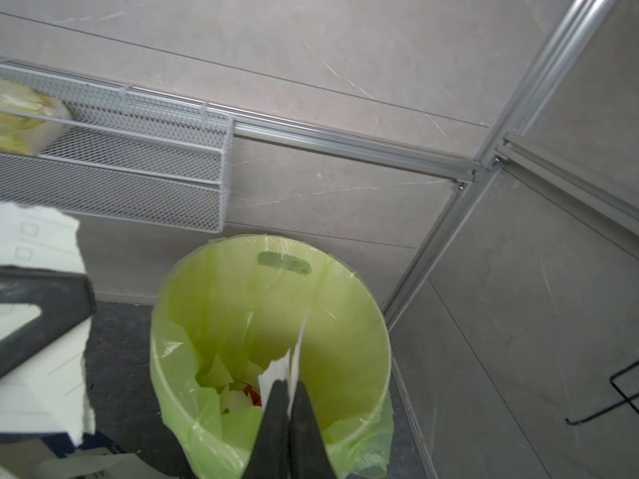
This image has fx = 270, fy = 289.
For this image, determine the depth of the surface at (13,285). Approximately 7.7 cm
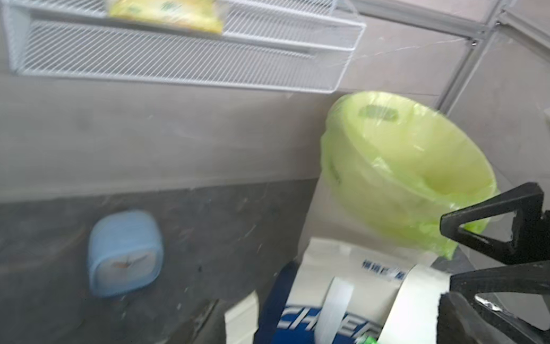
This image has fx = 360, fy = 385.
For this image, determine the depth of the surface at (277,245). Approximately 71.8 cm
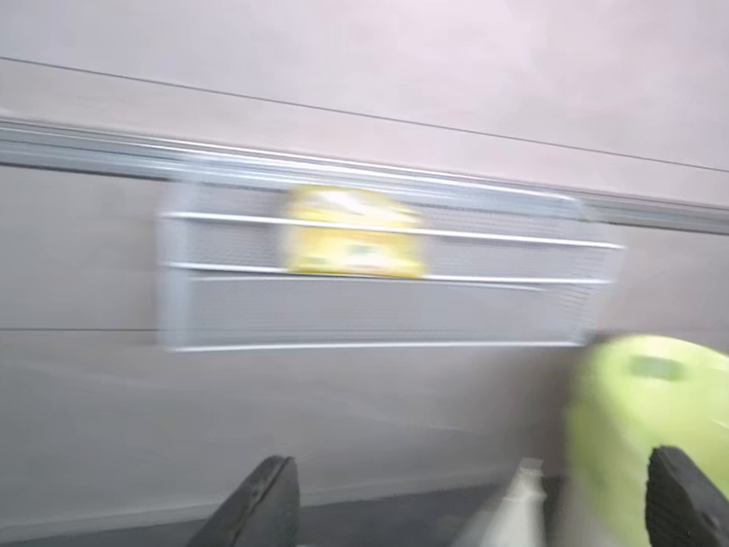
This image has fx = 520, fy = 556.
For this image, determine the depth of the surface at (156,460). Approximately 71.3 cm
